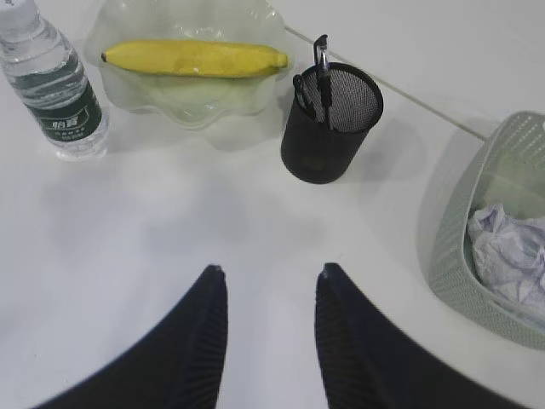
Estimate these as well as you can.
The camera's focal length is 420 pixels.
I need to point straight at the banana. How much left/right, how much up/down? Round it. left 10 cm, then up 1 cm
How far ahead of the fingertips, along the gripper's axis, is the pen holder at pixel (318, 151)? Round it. 27 cm
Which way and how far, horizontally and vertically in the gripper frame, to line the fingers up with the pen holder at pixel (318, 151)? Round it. right 5 cm, then down 6 cm
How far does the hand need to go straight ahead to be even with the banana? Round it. 38 cm
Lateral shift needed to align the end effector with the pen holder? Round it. right 5 cm
